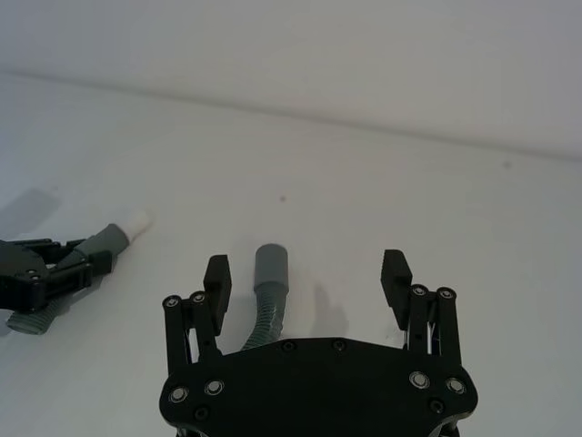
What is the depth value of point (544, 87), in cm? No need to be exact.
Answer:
~41 centimetres.
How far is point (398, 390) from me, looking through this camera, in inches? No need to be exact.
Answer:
~4 inches.
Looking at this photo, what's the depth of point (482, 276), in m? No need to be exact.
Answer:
~0.36 metres.
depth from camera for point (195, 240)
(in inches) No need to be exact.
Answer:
~15 inches.
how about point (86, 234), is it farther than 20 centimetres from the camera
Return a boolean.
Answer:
True
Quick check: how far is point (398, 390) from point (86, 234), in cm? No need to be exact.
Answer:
~38 centimetres.
